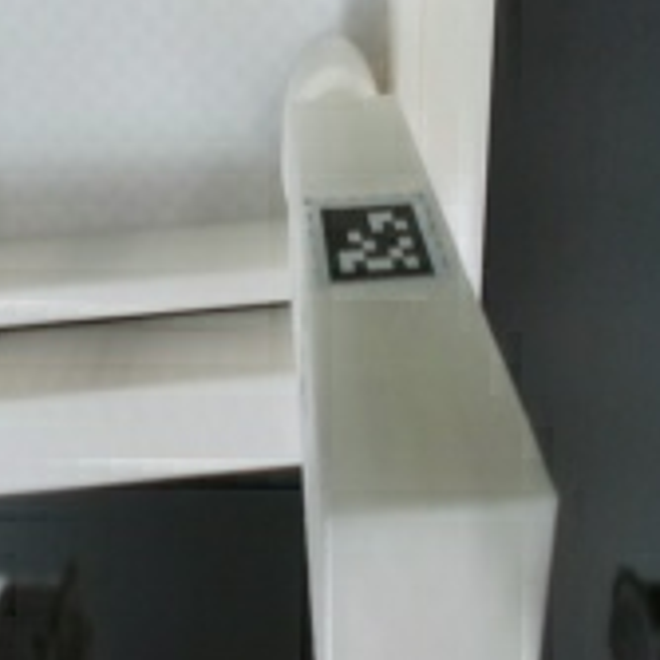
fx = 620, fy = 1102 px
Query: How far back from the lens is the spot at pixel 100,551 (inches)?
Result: Approximately 10.0 inches.
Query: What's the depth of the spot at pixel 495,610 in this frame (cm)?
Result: Approximately 8.8 centimetres.
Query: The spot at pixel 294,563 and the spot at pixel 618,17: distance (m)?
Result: Approximately 0.166 metres.
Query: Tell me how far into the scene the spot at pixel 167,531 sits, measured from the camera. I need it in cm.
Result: Approximately 25.3 centimetres.
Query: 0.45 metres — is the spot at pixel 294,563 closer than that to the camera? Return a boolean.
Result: True
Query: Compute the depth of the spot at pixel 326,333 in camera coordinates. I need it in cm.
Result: Approximately 10.7 centimetres.
